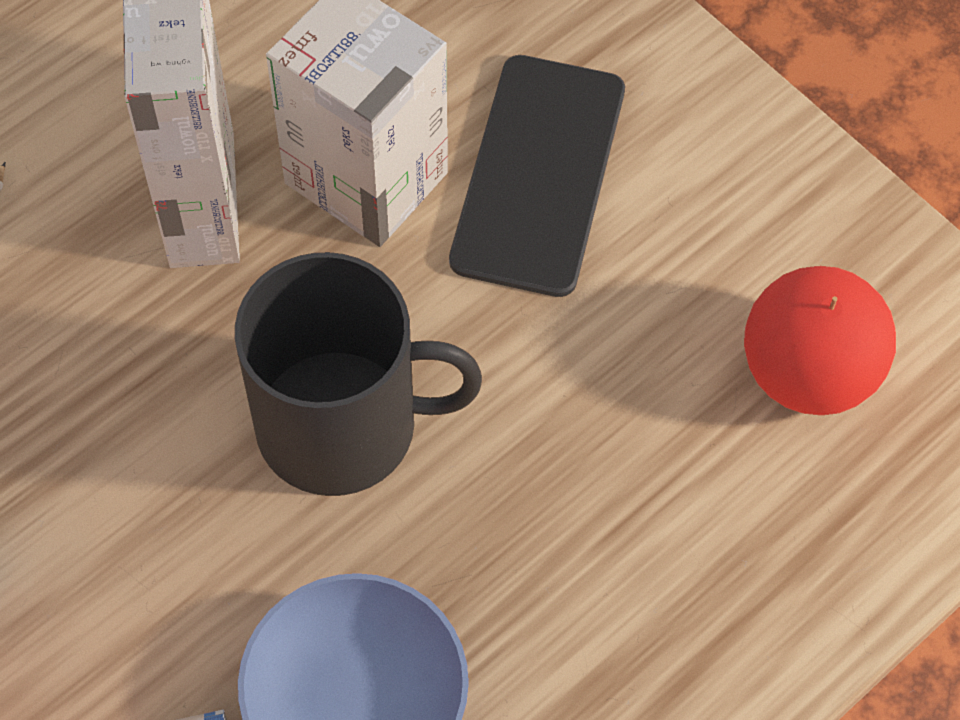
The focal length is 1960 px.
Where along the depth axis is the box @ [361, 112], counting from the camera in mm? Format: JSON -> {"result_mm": 1020}
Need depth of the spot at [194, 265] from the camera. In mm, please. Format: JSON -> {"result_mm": 1126}
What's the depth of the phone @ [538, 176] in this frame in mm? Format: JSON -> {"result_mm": 1148}
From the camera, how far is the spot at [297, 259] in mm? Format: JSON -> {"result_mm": 1002}
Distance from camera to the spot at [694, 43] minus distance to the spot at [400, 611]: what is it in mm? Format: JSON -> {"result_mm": 182}
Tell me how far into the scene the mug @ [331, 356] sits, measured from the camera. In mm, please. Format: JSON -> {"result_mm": 1099}
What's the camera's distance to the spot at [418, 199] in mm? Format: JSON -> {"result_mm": 1142}
